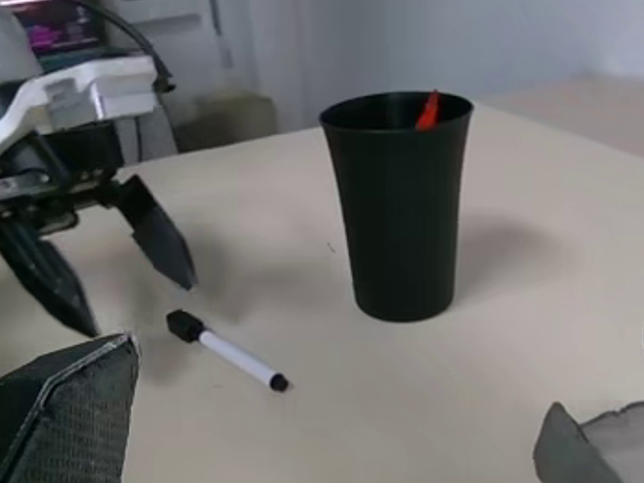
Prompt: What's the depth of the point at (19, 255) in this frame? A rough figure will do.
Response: It's 14 in away.

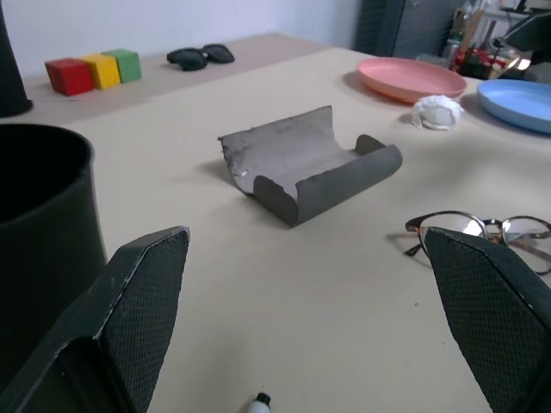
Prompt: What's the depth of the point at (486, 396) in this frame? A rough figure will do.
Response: It's 3 in away.

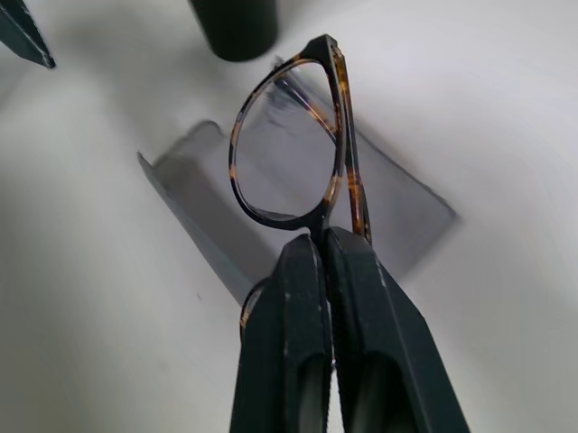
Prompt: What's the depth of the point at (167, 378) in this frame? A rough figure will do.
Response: It's 8 in away.

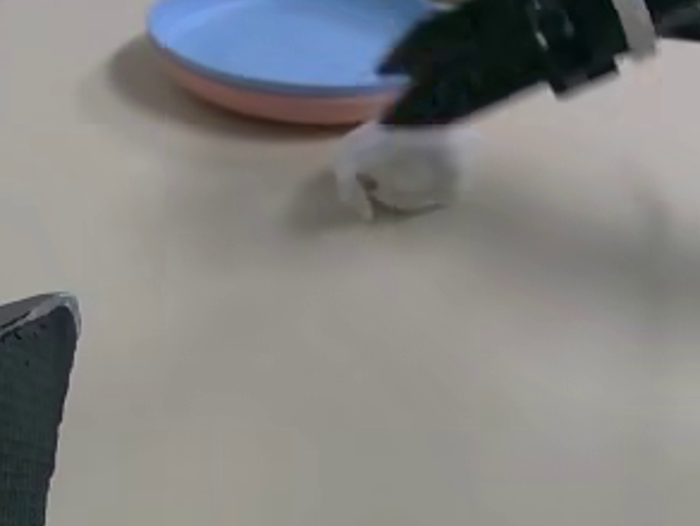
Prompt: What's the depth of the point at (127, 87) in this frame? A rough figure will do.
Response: It's 22 in away.

